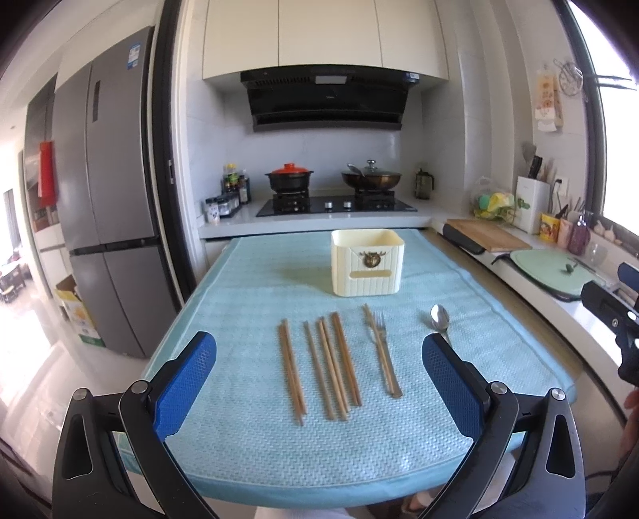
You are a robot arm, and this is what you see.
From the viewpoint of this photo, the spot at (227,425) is 27.3 cm away.
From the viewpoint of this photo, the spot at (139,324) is 111.3 cm away.
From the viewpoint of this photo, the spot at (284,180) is 115.7 cm away.
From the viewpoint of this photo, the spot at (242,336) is 45.7 cm away.
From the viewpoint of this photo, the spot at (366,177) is 110.0 cm away.
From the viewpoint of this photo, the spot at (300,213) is 108.4 cm away.
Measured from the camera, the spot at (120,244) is 92.4 cm away.
